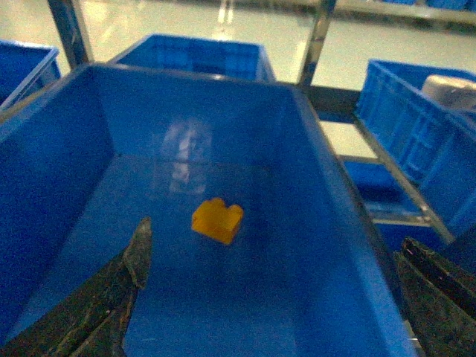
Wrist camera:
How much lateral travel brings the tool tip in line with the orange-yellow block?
Left: 4.8 centimetres.
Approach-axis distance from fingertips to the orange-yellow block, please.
Roughly 26.8 centimetres.
